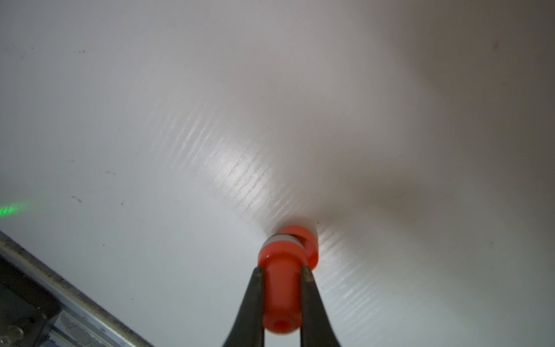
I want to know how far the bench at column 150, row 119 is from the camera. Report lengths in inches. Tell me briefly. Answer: The camera is 4 inches from the bench at column 150, row 119.
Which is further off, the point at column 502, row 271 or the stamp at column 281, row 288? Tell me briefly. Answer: I'd go with the point at column 502, row 271.
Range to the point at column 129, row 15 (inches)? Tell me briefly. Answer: It's 4 inches away.
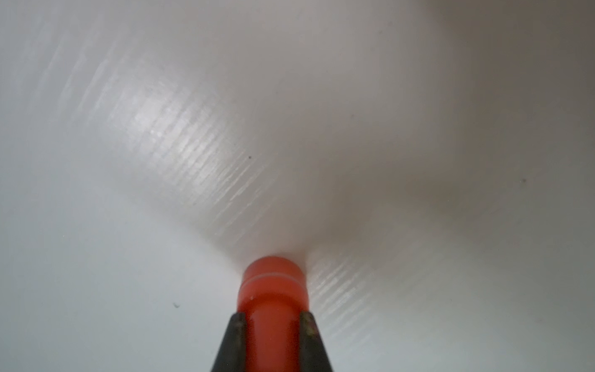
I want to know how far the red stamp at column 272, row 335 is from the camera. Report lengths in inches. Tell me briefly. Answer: The camera is 3 inches from the red stamp at column 272, row 335.
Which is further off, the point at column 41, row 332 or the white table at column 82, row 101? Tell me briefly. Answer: I'd go with the point at column 41, row 332.
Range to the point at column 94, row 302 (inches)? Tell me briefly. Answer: It's 4 inches away.
